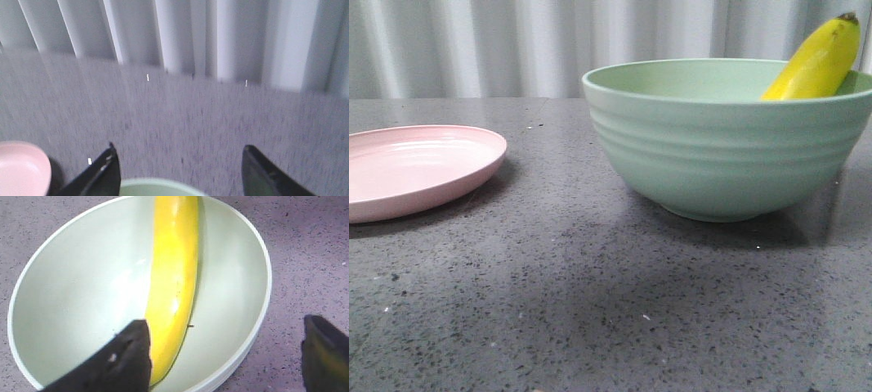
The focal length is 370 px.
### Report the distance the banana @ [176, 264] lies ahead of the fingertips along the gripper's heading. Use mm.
196 mm

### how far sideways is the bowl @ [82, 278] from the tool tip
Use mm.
left: 127 mm

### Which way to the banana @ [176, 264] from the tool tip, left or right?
left

